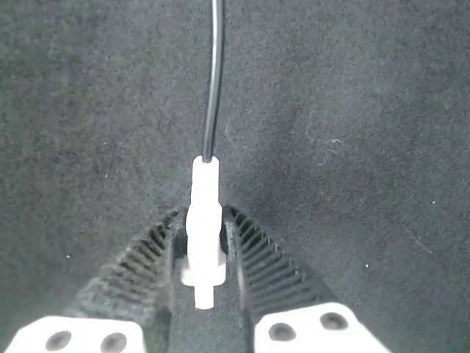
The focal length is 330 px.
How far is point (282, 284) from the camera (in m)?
0.089
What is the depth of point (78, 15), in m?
0.141
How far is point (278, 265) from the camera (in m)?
0.095
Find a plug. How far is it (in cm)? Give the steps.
Pixel: (203, 229)
Edges: (203, 161), (203, 309)
Size in pixels = 309 − 161 = 148 px
Real size ≈ 5.5 cm
Depth = focal length × real size / size in pixels = 330 × 5.5 / 148 = 12.3 cm
